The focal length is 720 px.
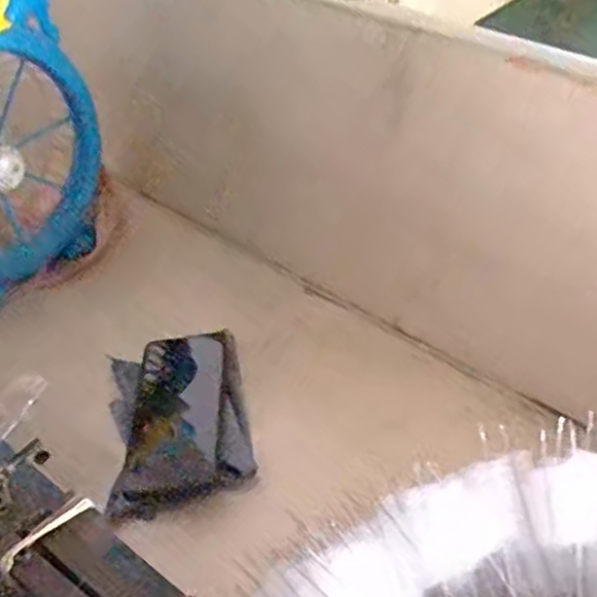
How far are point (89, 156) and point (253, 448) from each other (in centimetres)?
35.4

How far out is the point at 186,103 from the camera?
70.7 centimetres

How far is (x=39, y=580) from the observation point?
1.143 ft

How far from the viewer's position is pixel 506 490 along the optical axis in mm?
389

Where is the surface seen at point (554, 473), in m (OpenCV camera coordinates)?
(0.134, 0.093, 0.388)

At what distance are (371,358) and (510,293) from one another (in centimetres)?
13.0

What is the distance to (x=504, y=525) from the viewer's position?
0.387m

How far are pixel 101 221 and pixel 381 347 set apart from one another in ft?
1.004

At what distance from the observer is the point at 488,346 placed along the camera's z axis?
65.7cm

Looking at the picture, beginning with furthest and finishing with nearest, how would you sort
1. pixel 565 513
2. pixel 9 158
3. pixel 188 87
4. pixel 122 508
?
1. pixel 188 87
2. pixel 9 158
3. pixel 122 508
4. pixel 565 513

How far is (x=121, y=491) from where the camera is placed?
53.2cm

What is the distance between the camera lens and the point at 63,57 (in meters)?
0.671

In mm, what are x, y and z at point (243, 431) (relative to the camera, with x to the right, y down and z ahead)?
(-44, 107, 573)

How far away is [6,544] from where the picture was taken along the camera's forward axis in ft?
1.140

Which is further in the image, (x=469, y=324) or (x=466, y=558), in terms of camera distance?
(x=469, y=324)

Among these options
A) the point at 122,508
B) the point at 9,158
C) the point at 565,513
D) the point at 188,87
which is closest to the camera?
the point at 565,513

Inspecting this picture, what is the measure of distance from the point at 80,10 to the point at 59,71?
2.20 inches

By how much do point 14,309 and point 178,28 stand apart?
1.009ft

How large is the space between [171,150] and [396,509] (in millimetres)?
456

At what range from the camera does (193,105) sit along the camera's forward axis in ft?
2.304

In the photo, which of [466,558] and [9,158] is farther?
[9,158]

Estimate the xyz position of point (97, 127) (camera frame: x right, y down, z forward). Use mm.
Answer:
(-198, -166, 719)

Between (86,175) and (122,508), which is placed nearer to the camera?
(122,508)
